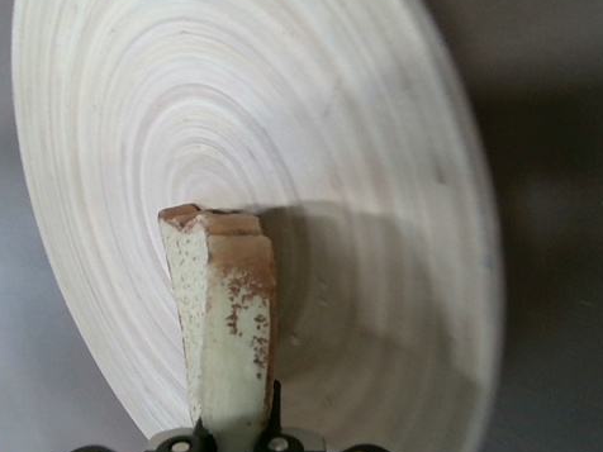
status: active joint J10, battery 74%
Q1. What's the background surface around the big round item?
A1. A plain grey surface

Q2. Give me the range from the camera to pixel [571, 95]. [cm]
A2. 13.4 cm

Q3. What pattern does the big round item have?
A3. It has concentric rings like wood grain.

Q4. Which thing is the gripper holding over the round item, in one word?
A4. Bread

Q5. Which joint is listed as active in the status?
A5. The active joint is J10.

